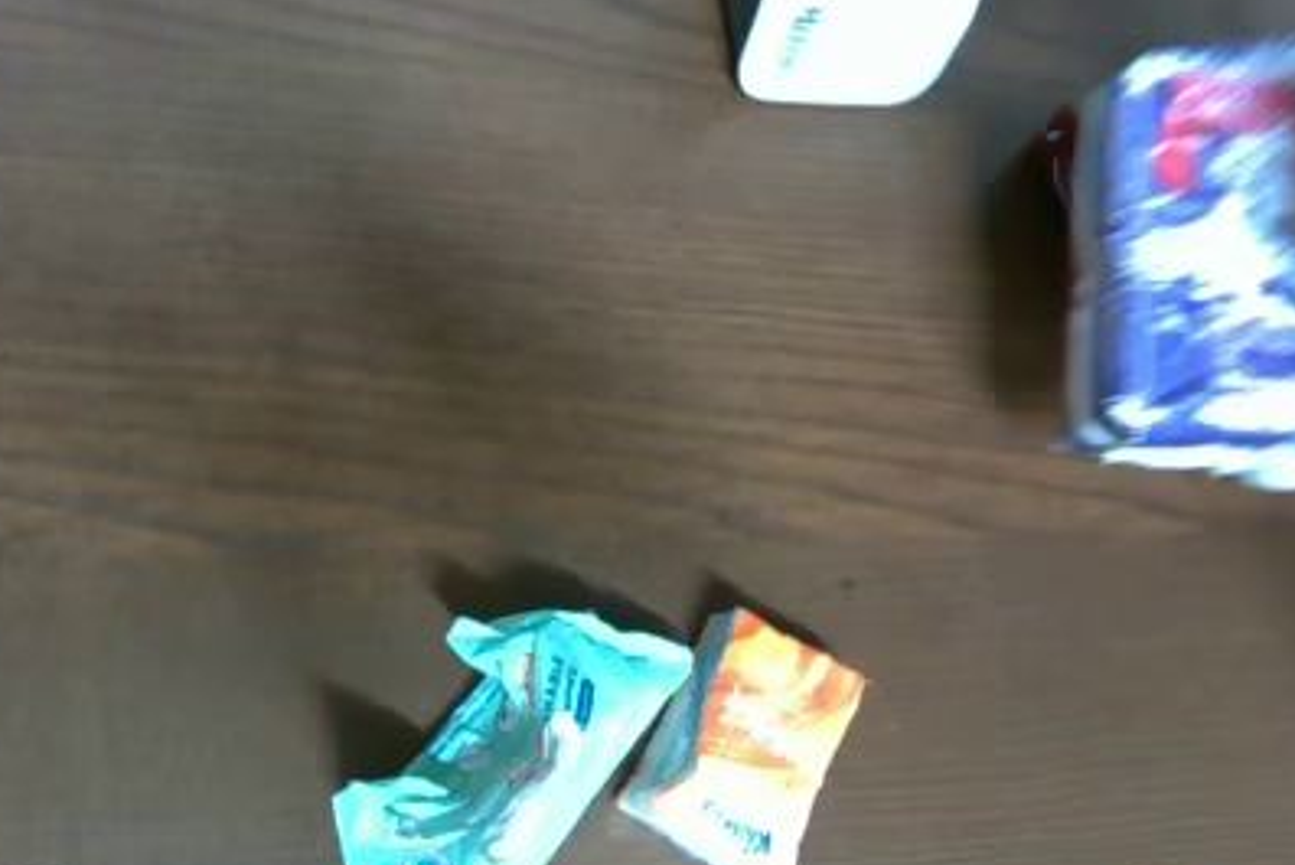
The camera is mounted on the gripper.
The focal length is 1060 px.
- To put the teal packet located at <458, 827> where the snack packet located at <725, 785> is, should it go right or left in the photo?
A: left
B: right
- B: right
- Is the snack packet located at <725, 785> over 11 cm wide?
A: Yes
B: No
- B: No
